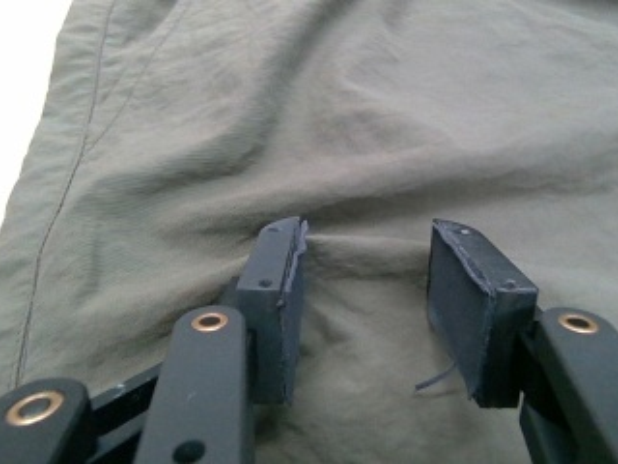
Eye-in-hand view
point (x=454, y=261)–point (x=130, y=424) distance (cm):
6.6
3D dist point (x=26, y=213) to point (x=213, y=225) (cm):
5.7
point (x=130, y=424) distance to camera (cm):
6.4
